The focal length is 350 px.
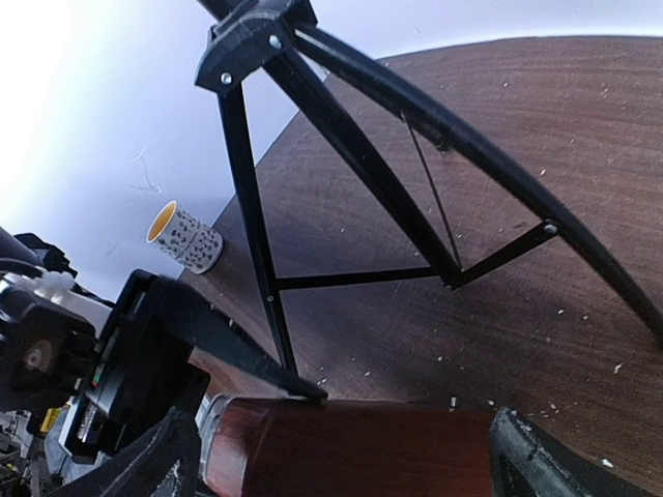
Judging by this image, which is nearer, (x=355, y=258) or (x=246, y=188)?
(x=246, y=188)

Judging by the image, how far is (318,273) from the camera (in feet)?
1.41

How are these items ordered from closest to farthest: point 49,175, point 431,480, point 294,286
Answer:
point 431,480, point 294,286, point 49,175

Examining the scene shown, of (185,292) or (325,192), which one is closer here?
(185,292)

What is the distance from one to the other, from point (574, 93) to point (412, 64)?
0.33m

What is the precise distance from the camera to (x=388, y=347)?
0.32 m

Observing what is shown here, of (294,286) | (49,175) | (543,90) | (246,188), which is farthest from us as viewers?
(49,175)

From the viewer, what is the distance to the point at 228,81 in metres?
0.14

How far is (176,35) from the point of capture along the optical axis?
604 millimetres

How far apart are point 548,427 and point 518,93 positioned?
38.9 centimetres

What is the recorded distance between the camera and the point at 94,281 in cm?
62.1

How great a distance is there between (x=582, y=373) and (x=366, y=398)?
0.19 metres

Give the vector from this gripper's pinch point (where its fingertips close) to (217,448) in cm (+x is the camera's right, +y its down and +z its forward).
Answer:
(-4.2, 1.5, 1.0)

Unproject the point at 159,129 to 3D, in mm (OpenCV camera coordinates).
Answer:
(-367, -241, 639)

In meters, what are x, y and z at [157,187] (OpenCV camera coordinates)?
(-0.375, -0.122, 0.668)

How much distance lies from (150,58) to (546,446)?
807mm

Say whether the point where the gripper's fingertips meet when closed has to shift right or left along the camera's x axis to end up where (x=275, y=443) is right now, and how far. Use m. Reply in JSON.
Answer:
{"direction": "left", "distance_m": 0.022}

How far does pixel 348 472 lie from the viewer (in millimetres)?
107

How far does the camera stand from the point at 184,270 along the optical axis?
2.229 feet

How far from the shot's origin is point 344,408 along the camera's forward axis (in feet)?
0.41

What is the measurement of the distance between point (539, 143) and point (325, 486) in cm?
37.8

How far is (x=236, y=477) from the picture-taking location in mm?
93

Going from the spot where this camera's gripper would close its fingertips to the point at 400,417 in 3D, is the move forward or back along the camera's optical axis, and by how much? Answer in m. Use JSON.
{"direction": "forward", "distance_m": 0.038}

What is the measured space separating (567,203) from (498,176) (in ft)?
0.67

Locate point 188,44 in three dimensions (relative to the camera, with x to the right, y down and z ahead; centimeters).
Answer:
(-32.0, -43.6, 62.5)

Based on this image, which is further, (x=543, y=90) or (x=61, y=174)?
(x=61, y=174)

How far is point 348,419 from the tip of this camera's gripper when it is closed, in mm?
28
